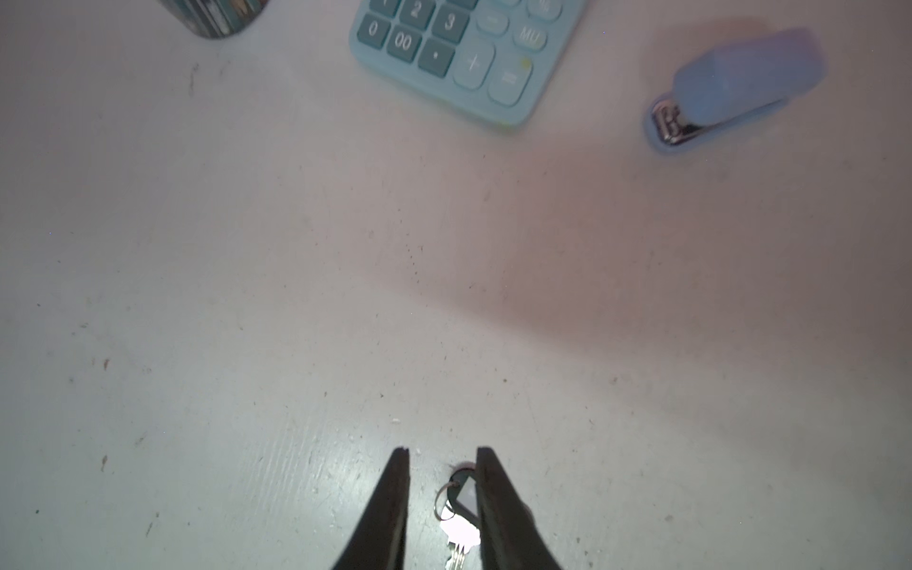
the blue stapler located at (745, 78) L/R of the fingertips: right
TCP aim correction toward the calculator located at (476, 52): right by 0.7 inches and up by 4.5 inches
hand-cam up/down offset from the gripper axis to the blue stapler located at (745, 78): up by 3.9 inches
